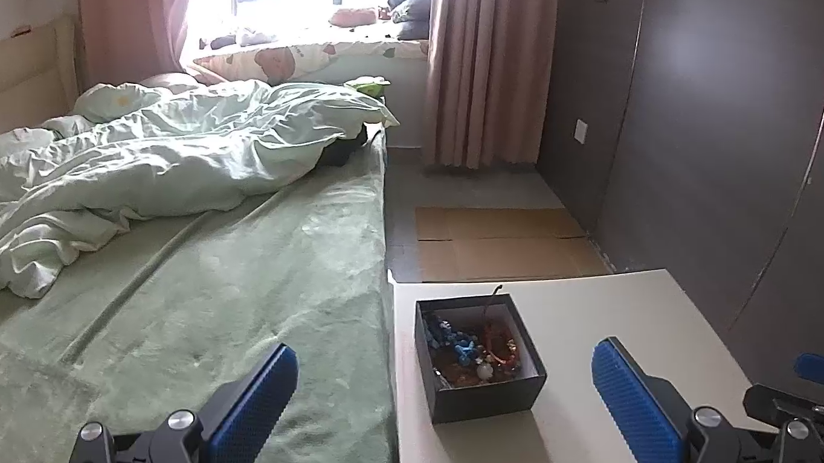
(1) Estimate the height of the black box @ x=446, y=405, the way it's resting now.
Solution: 0.057 m.
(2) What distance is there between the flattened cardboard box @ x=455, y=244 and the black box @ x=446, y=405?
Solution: 1.089 m.
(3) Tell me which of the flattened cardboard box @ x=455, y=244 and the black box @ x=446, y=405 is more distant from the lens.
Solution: The flattened cardboard box.
